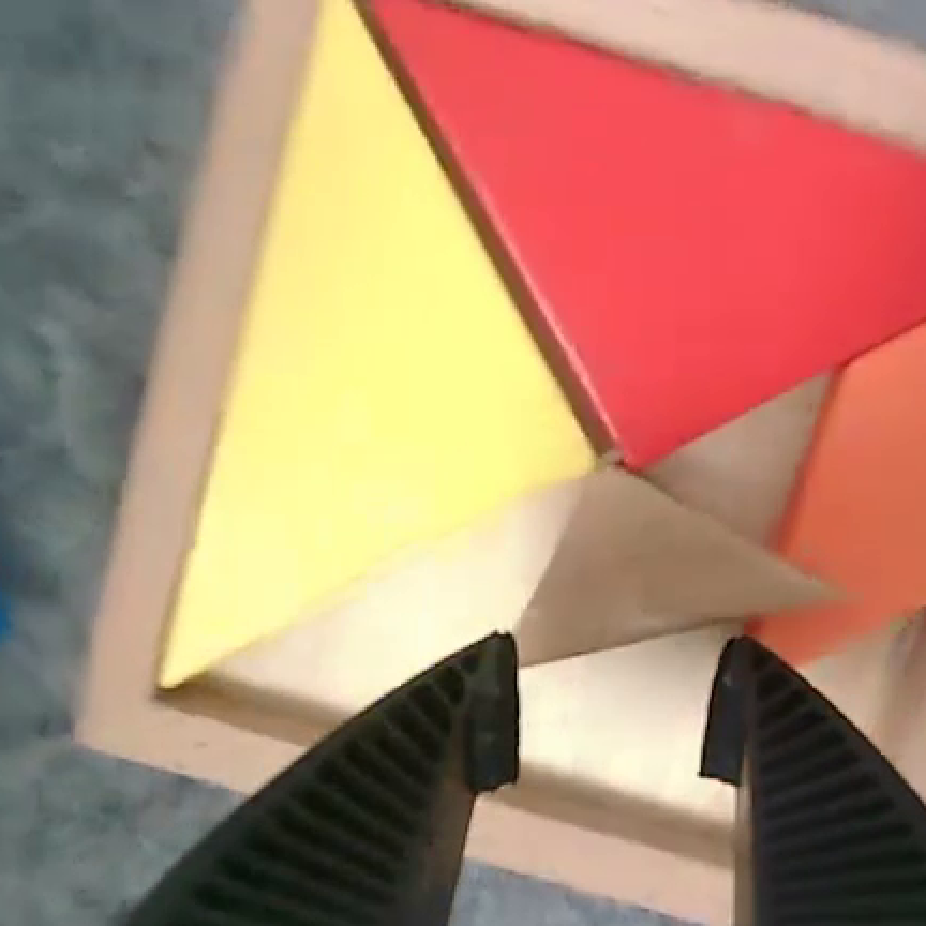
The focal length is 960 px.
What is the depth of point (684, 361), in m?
0.126
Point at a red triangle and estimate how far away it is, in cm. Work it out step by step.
Location: (717, 245)
Endpoints: (634, 466), (745, 94)
Apparent size = sqrt((745 - 634)^2 + (466 - 94)^2) = 388 px
Actual size: about 4.8 cm
Distance = focal length * actual size / apparent size = 960 * 4.8 / 388 = 11.9 cm
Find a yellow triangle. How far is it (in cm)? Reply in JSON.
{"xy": [393, 406], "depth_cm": 13.0}
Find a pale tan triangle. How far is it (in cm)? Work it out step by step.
Location: (646, 566)
Endpoints: (644, 481), (676, 630)
Apparent size = sqrt((676 - 644)^2 + (630 - 481)^2) = 152 px
Actual size: about 2.0 cm
Distance = focal length * actual size / apparent size = 960 * 2.0 / 152 = 12.6 cm
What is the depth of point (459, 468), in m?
0.131
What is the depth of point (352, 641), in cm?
14.2
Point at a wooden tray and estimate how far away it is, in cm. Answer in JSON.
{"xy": [594, 819], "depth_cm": 14.2}
